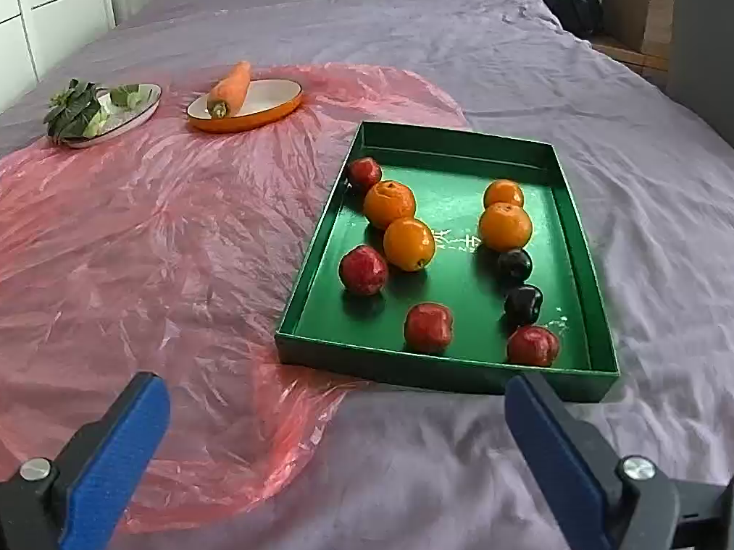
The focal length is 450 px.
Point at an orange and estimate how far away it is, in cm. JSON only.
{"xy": [408, 244], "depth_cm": 33.0}
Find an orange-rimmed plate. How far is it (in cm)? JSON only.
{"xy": [271, 100], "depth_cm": 63.1}
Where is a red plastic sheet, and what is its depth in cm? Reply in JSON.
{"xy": [154, 250], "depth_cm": 38.3}
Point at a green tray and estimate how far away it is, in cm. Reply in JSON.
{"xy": [332, 328], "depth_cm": 30.8}
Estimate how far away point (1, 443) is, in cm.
23.0
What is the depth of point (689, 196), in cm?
39.5
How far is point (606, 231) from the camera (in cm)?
36.9
